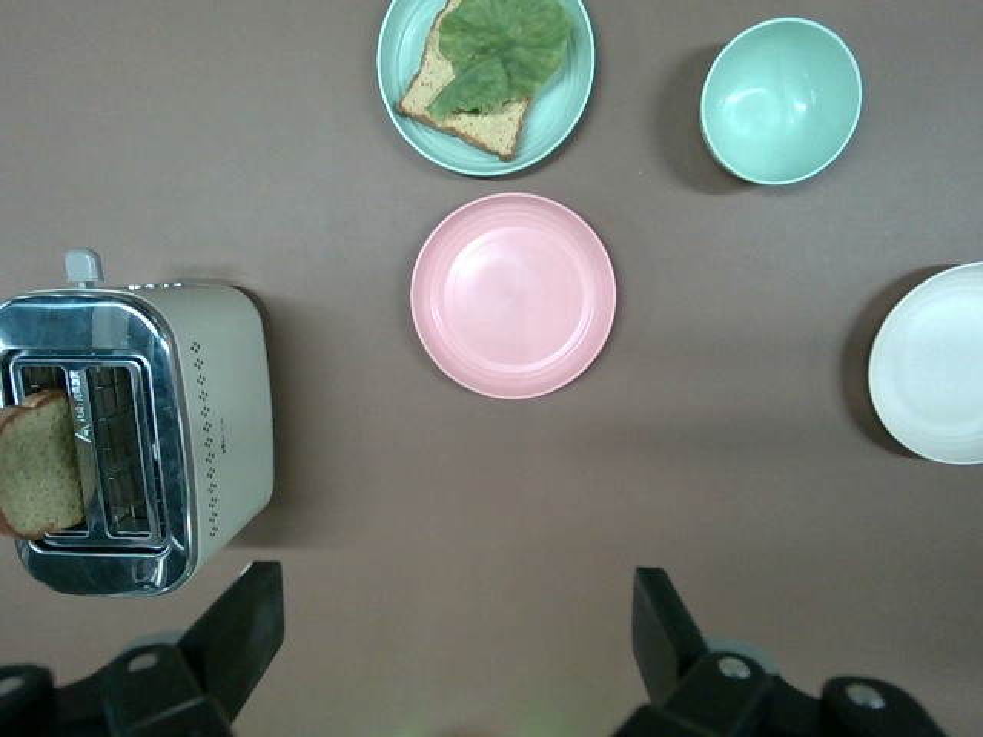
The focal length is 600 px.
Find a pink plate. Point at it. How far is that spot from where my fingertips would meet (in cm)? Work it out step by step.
Where the fingertips would meet: at (458, 600), depth ≈ 16.4 cm
Pink plate: at (513, 275), depth ≈ 59.2 cm
Forward = object depth - fingertip depth = 59.2 - 16.4 = 42.8 cm
Right of the fingertips ≈ 2.8 cm
Down from the fingertips ≈ -16.1 cm
Total distance = √(forward² + right² + down²) = √(42.8² + 2.8² + (-16.1)²) = 45.8 cm
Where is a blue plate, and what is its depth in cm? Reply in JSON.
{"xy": [561, 100], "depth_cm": 55.0}
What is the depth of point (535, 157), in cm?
55.7
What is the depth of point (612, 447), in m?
0.62
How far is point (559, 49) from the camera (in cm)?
52.9
